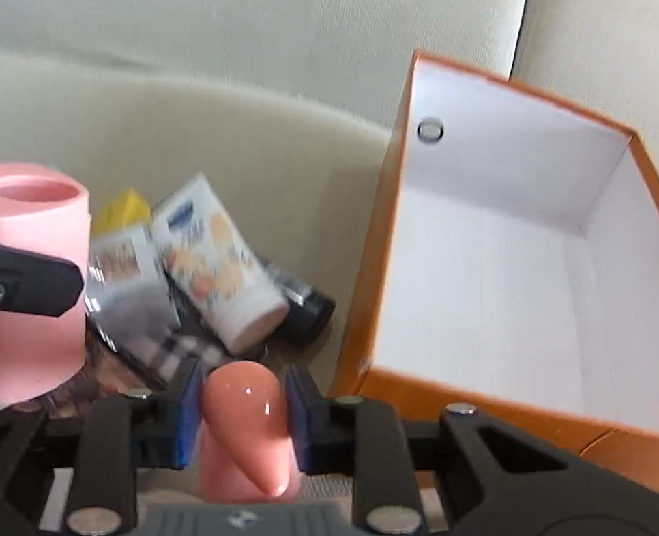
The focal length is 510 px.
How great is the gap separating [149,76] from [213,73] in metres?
0.078

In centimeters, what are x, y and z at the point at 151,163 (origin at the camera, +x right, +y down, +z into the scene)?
(-15.2, -9.0, 41.0)

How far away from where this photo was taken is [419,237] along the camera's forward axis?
40.3cm

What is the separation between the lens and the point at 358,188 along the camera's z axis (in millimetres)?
435

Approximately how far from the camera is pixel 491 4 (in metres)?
0.511

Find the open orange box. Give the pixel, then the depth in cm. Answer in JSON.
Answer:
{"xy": [504, 293], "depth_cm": 37.7}

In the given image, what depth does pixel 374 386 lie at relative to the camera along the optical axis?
17.9 cm

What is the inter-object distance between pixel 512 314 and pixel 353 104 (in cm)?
31.7

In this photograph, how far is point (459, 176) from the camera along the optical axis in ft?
1.471

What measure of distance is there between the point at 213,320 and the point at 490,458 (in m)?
0.226

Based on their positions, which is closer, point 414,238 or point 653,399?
point 653,399

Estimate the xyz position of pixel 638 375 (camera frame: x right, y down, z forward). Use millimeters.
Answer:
(214, 73, 296)

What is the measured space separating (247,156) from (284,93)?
0.535 ft

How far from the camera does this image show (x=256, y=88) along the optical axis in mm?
561

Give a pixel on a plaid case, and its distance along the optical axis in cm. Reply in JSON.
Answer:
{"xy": [166, 346], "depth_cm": 28.3}

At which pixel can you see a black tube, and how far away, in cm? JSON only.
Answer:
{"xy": [309, 308], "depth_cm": 29.9}

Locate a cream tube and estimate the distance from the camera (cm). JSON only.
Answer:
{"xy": [220, 264], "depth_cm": 28.6}

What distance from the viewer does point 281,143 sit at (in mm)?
462

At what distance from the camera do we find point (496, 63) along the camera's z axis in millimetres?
538

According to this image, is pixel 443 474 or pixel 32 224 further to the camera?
pixel 32 224

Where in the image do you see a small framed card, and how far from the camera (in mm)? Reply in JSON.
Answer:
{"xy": [125, 264], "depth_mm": 258}

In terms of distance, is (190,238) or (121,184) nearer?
(190,238)
